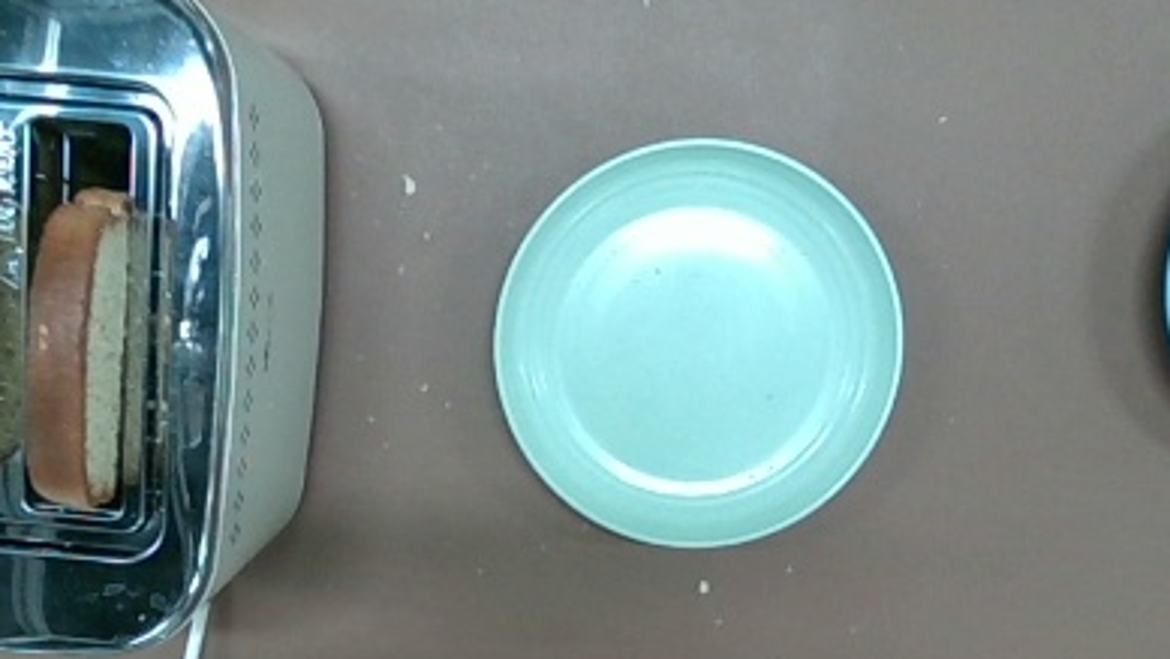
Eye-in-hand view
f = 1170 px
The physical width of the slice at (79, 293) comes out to 3 cm.
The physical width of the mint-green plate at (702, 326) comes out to 20 cm.
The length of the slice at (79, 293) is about 11 cm.
